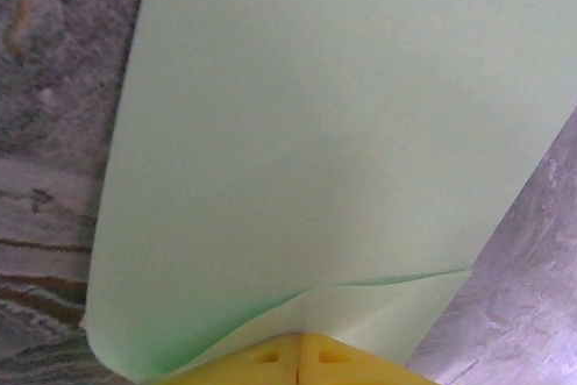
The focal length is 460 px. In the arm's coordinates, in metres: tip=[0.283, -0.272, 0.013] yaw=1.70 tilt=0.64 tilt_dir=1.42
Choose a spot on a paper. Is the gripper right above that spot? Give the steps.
Paper: at (351, 106)
Where the gripper would land: (290, 355)
Gap right in the picture ≈ 0.010 m
Gap up in the picture ≈ 0.053 m
Picture right, in the arm's axes = (cos(yaw), sin(yaw)) = (cos(1.70), sin(1.70)) = (-0.129, 0.992)
Picture up, in the arm's axes = (-sin(yaw), cos(yaw)) = (-0.992, -0.129)
Move = gap right · picture right + gap up · picture up = 0.010 · (-0.129, 0.992) + 0.053 · (-0.992, -0.129) = (-0.054, 0.003) m
Goal = tip + move = (0.283, -0.272) + (-0.054, 0.003) = (0.229, -0.269) m
Distance to move = √((-0.054)² + 0.003²) = 0.054 m
Lined up (within 0.02 m)? 0.054 ≥ 0.02, so no
